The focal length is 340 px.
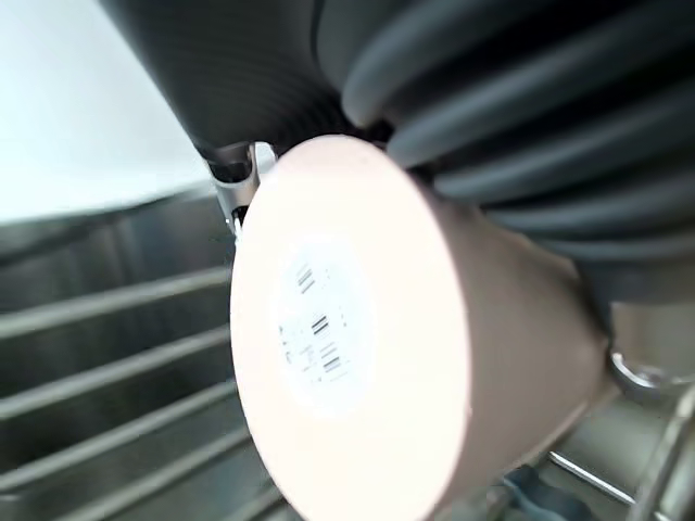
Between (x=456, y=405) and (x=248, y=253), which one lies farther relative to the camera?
(x=248, y=253)

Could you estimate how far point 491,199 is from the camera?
60 millimetres

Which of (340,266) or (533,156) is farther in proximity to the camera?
(340,266)

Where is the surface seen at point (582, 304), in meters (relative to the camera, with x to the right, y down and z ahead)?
(0.055, 0.006, 0.082)

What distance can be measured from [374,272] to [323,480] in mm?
55

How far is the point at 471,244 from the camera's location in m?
0.063

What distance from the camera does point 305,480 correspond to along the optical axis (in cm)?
9.1

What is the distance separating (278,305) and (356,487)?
0.048 m

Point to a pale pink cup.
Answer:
[359, 348]

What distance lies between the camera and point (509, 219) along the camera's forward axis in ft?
0.205

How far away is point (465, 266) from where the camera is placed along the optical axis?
6.0cm

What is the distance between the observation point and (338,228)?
7.6 centimetres

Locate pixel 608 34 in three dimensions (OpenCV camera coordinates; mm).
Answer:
(30, -30, 40)

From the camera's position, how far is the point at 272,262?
0.094 metres

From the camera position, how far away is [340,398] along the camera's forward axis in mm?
81

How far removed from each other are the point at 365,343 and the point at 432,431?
0.071 feet

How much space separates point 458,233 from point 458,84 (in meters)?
0.024
